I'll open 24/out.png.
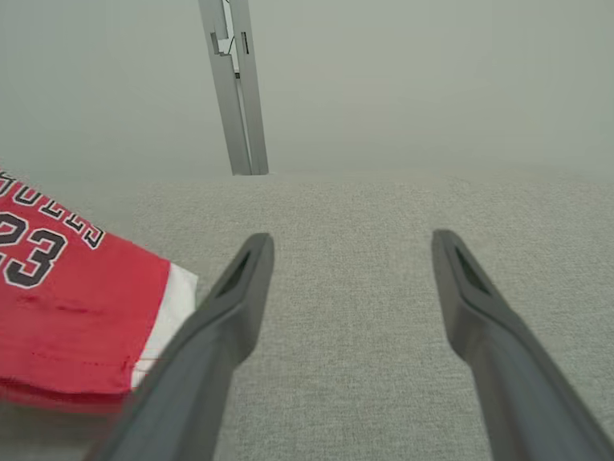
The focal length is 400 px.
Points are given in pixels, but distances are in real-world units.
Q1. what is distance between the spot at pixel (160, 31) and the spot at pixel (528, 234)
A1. I'd say 660 mm.

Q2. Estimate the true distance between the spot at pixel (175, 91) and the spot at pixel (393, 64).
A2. Roughly 399 mm in a straight line.

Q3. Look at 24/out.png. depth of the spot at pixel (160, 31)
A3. Somewhere near 678 mm.

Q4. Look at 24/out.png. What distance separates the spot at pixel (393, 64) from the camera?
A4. Somewhere near 679 mm.

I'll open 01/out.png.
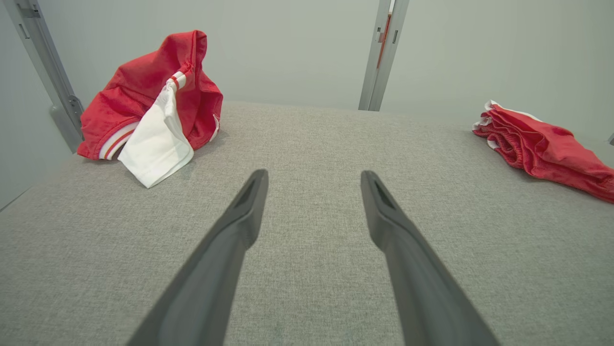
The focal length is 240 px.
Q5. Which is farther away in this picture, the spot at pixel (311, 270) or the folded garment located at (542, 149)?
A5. Farther: the folded garment located at (542, 149)

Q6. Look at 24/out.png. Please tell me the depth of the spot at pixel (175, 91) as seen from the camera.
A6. Estimated at 732 mm.

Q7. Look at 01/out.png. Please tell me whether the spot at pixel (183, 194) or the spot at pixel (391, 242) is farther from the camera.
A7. The spot at pixel (183, 194) is farther.

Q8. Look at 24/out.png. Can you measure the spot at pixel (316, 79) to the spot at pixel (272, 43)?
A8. Close to 97 mm.

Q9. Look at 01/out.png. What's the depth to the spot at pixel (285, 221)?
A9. Depth: 226 mm.

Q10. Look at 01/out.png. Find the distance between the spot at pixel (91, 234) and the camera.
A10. It's 202 mm away.

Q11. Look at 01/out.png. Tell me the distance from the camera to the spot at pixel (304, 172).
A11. 285 mm.

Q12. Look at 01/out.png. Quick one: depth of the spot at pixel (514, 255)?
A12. Roughly 214 mm.

